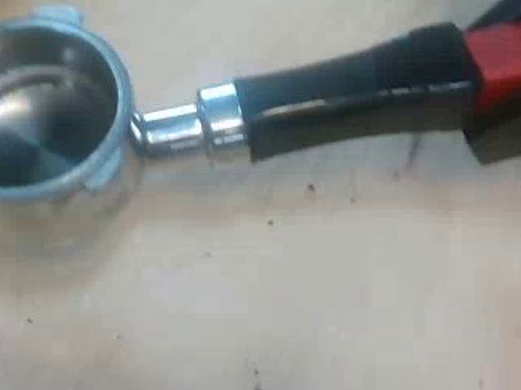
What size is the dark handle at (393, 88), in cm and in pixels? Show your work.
Actual size ≈ 7.1 cm
Edges: (245, 123), (479, 69)
Apparent size = √((479 - 245)² + (123 - 69)²) = 240 px
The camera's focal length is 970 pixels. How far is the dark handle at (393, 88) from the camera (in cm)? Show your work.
Depth = focal length · actual size / apparent size = 970 · 7.1 / 240 = 28.7 cm
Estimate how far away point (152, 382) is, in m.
0.293
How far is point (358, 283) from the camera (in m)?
0.321
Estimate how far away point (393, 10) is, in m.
0.384
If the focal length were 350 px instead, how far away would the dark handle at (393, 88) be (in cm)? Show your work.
Depth = focal length · actual size / apparent size = 350 · 7.1 / 240 = 10.4 cm
